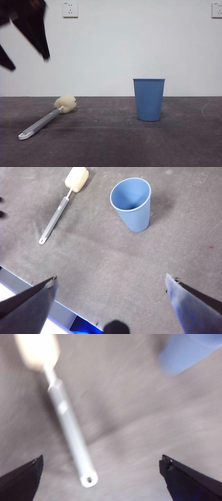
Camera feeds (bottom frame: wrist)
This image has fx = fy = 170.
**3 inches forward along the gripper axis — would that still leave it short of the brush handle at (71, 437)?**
Yes.

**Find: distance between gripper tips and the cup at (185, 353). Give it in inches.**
9.7

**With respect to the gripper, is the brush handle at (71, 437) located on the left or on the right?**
left

